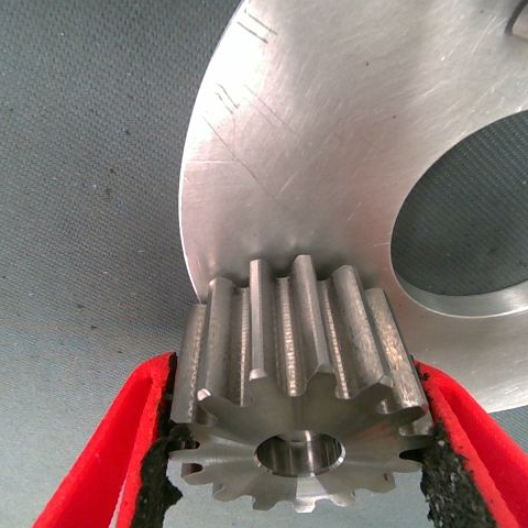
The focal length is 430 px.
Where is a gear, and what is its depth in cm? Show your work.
Position in the image: (300, 402)
Opposite edges: (175, 383), (419, 383)
Size in pixels = 419 − 175 = 244 px
True size ≈ 4.3 cm
Distance from the camera = focal length × true size / size in pixels = 430 × 4.3 / 244 = 7.6 cm
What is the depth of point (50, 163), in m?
0.085
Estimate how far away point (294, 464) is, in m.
0.086
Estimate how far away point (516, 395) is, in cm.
12.5
